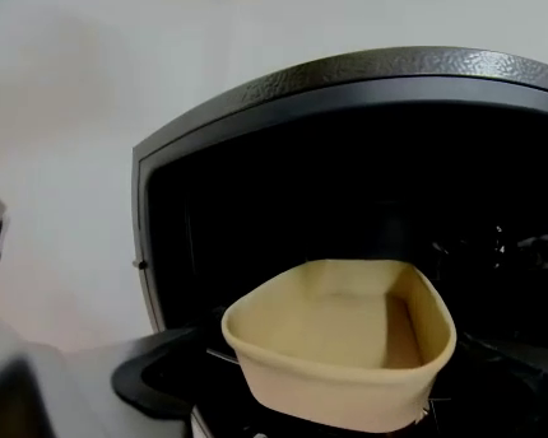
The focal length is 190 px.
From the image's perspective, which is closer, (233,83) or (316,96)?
(316,96)

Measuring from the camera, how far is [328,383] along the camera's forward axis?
0.050 m

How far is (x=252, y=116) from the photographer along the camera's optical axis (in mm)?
102

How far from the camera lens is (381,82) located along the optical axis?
2.68 inches

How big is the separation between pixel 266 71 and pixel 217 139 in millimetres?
551

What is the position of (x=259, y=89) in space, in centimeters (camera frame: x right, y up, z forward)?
(-1.1, 7.1, 10.0)

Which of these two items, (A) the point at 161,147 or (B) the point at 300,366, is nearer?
(B) the point at 300,366

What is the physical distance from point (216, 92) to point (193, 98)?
0.088 metres

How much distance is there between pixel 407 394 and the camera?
0.037 m

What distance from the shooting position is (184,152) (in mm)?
132

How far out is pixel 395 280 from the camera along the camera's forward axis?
12.4cm

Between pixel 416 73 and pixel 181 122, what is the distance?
5.71 inches

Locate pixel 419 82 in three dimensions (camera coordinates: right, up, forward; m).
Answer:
(0.058, 0.062, 0.059)

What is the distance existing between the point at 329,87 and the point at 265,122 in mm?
36

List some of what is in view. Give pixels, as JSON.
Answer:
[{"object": "yellow container", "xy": [337, 355]}]

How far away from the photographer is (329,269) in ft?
0.485

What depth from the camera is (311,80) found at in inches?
3.33
